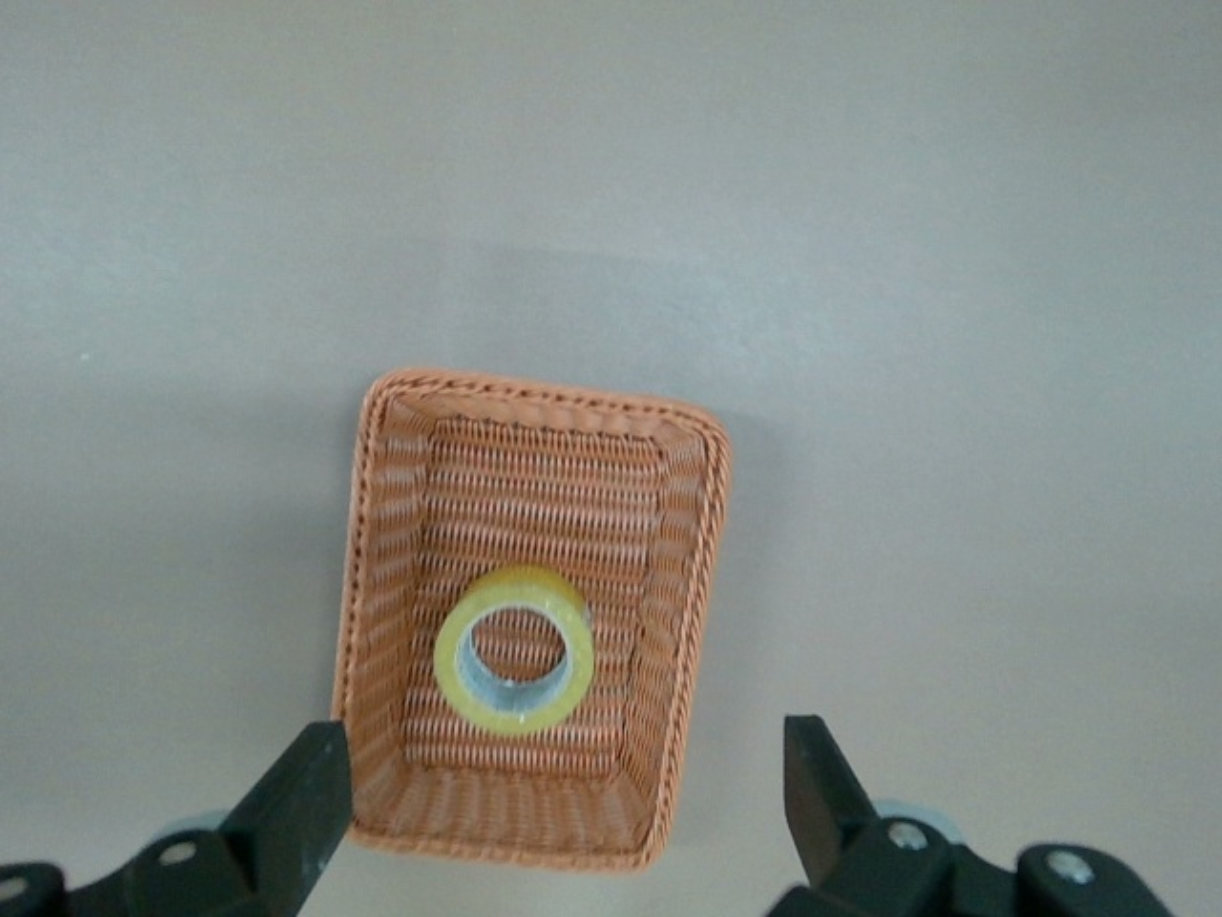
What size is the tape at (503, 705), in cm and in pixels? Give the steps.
True size ≈ 12.2 cm
Edges: (513, 566), (513, 734)
Size in the image = 734 - 566 = 168 px
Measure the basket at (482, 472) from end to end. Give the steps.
True size ≈ 33.8 cm
Edges: (501, 860), (550, 387)
Size in the image = sqrt((550 - 501)^2 + (860 - 387)^2) = 476 px
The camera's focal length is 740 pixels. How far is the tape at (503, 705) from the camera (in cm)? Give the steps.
Depth = focal length * true size / size in the image = 740 * 12.2 / 168 = 53.7 cm
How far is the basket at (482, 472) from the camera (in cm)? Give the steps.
Depth = focal length * true size / size in the image = 740 * 33.8 / 476 = 52.5 cm
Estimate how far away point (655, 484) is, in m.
0.54
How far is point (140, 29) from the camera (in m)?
0.49
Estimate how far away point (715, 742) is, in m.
0.57
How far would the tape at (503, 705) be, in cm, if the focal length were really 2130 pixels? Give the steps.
Depth = focal length * true size / size in the image = 2130 * 12.2 / 168 = 154.7 cm
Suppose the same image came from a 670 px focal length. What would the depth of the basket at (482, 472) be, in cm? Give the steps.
Depth = focal length * true size / size in the image = 670 * 33.8 / 476 = 47.6 cm
